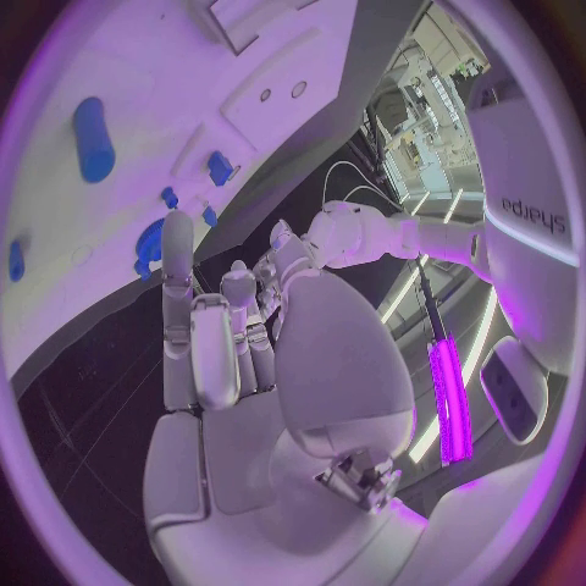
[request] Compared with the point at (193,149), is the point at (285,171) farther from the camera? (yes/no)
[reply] Yes
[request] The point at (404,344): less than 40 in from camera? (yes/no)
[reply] No
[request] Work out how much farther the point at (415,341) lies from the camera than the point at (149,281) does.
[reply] 85.9 in
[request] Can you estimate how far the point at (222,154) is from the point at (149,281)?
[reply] 9.1 in
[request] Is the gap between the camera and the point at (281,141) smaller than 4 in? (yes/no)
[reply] No
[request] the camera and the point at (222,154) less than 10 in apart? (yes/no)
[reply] Yes
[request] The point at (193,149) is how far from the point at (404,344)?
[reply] 136.8 in
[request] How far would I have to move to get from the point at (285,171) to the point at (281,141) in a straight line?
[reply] 6.2 in
